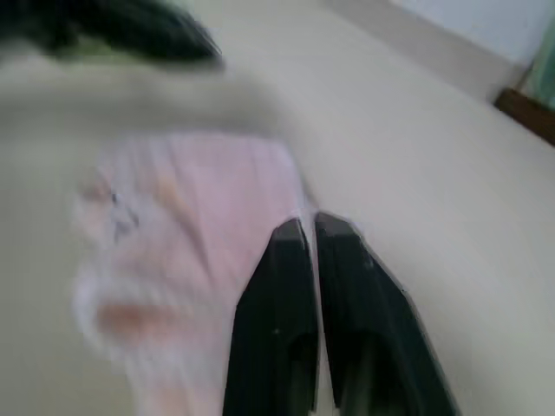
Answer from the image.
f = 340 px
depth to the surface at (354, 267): 0.068 meters.
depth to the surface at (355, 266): 0.068 meters.
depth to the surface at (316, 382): 0.065 meters.
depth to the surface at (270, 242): 0.078 meters.
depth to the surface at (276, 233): 0.082 meters.
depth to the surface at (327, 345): 0.069 meters.
